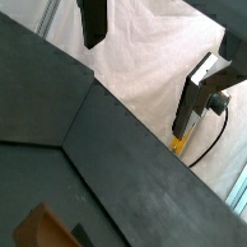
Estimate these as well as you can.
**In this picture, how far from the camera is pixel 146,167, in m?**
About 0.484 meters.

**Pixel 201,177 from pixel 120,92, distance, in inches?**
Best guess: 12.7 inches.

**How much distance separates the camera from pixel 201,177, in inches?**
I'd estimate 21.9 inches.

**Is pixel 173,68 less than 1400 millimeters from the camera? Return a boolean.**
true

